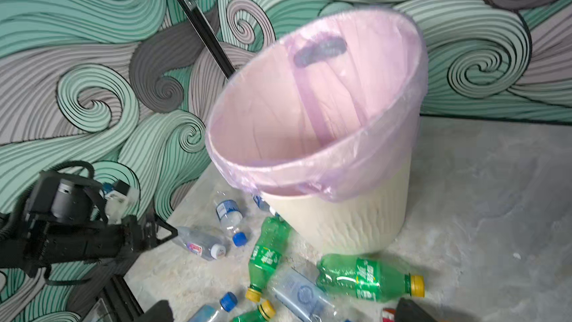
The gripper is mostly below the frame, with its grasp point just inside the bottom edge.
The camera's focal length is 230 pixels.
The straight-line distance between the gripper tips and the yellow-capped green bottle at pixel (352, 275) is 12 in.
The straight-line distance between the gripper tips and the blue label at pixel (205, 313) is 17 in.
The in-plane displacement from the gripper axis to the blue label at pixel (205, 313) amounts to 6 in left and 13 in down.
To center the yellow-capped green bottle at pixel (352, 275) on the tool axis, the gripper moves 4 in right and 8 in down.
